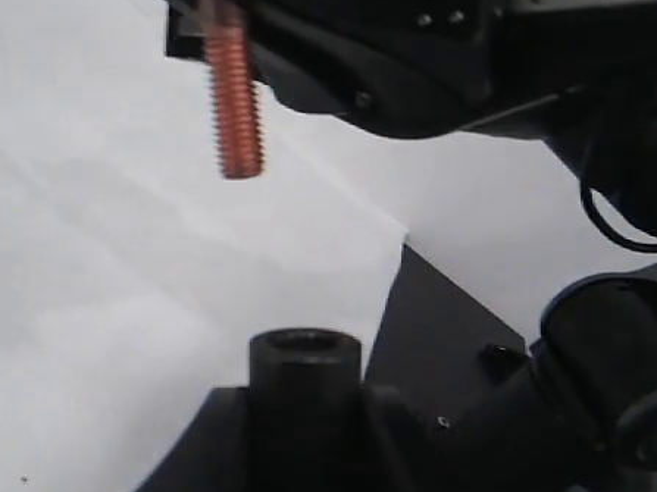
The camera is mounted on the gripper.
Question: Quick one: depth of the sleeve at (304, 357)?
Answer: 0.104 metres.

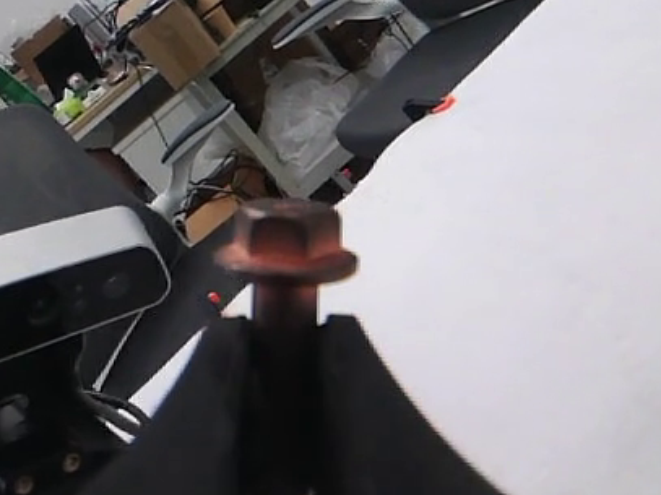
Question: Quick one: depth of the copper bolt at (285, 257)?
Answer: 0.102 metres.

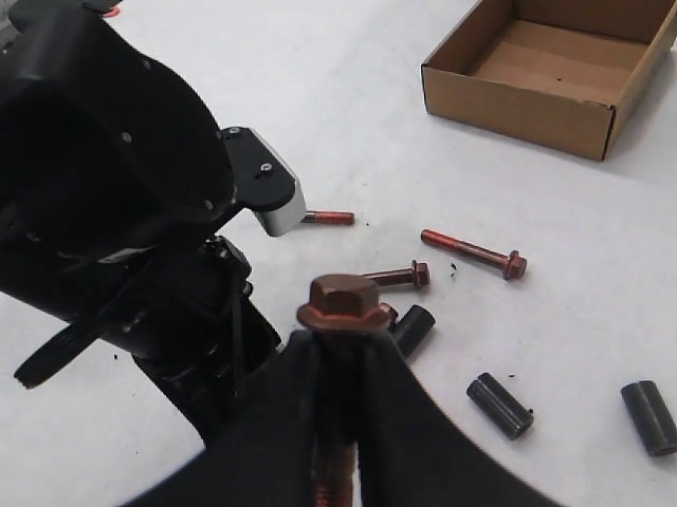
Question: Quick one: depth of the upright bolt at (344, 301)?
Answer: 0.105 metres.

